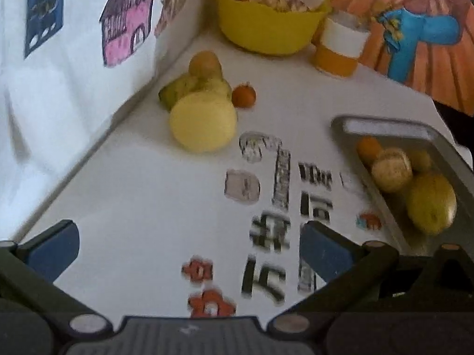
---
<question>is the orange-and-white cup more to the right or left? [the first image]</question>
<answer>Right</answer>
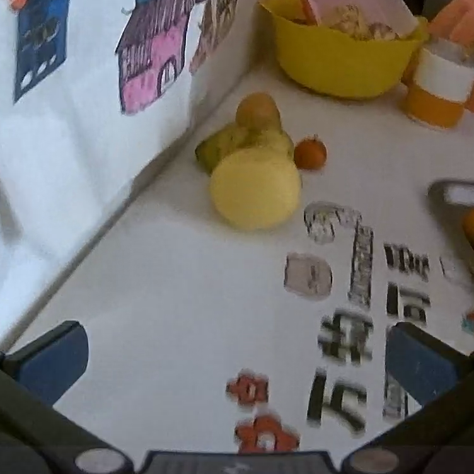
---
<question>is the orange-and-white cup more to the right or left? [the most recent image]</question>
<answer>Right</answer>
